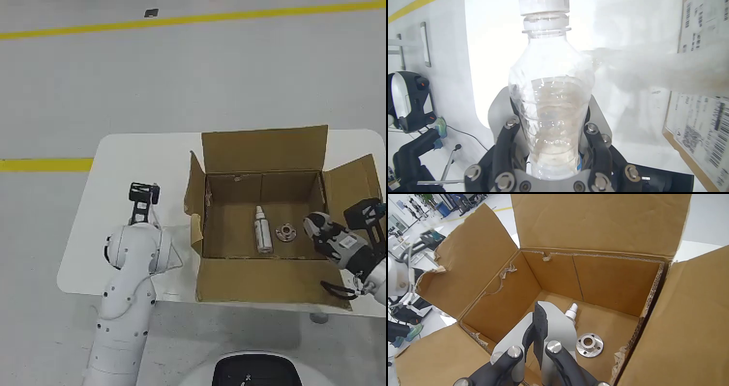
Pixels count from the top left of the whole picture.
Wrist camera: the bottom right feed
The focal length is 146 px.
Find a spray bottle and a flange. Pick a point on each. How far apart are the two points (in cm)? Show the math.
Spray bottle: pixel (572, 309), depth ~ 36.2 cm
Flange: pixel (590, 345), depth ~ 32.2 cm
Difference across the image ~ 8.6 cm
Depth difference = 36.2 - 32.2 = 4.0 cm
Straight-line distance = sqrt(difference across the image**2 + depth difference**2) = sqrt(8.6**2 + 4.0**2) = 9.5 cm
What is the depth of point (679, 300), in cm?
14.0
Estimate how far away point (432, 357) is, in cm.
20.9
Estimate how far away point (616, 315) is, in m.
0.327
